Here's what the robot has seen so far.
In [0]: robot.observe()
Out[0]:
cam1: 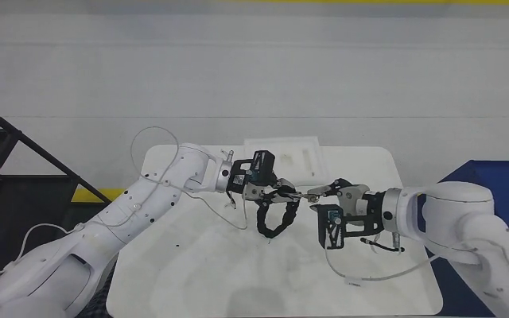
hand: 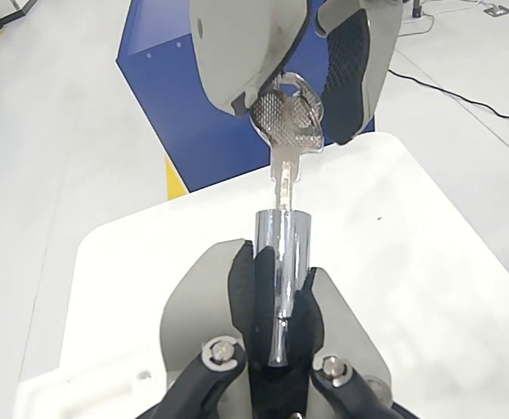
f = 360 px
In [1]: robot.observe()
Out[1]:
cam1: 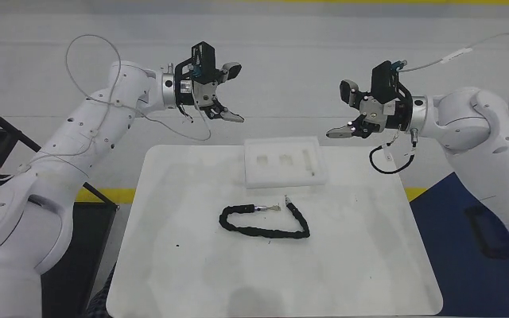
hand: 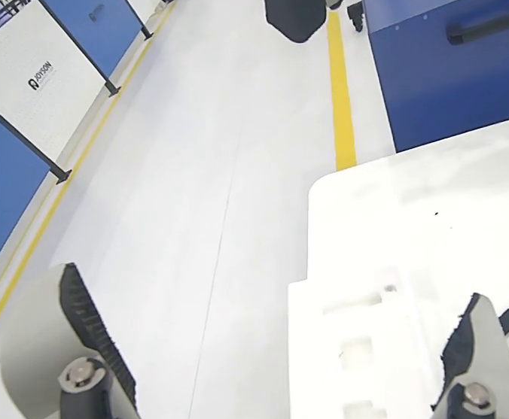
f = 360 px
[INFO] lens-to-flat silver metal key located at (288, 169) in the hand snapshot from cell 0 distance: 13.3 centimetres
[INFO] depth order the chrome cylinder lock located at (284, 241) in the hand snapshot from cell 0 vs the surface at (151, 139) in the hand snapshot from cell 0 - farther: the surface at (151, 139) in the hand snapshot from cell 0
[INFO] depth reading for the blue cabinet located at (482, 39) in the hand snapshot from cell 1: 66.8 centimetres
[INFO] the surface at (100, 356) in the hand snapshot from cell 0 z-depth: 43.1 centimetres
